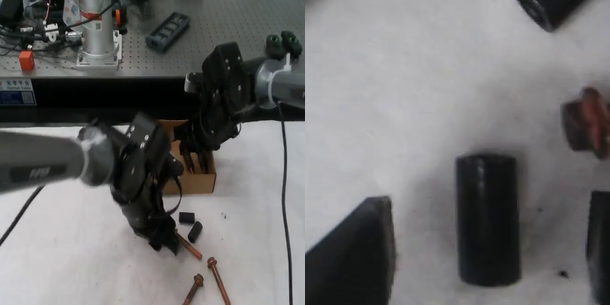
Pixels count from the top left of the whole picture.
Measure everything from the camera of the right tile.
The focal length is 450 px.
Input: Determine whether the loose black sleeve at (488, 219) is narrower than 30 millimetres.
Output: Yes
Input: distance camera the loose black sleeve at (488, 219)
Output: Approximately 0.130 metres
